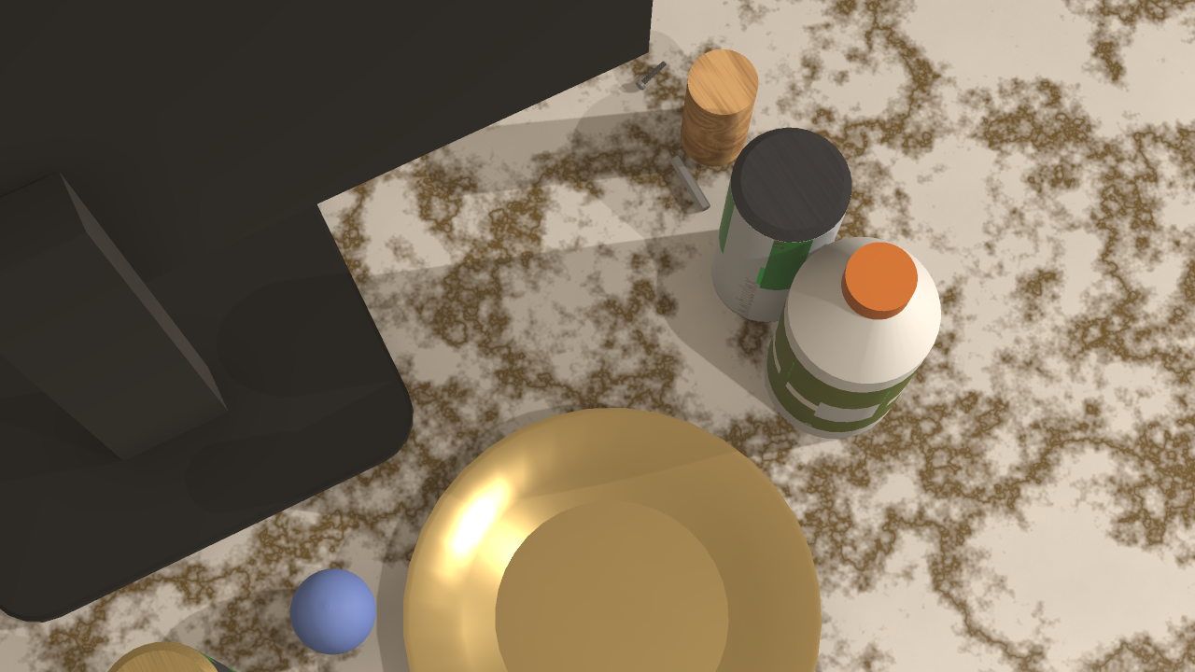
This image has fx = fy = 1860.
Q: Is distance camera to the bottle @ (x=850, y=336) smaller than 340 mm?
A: no
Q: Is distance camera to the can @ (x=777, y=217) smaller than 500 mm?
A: no
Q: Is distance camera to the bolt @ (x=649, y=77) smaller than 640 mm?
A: no
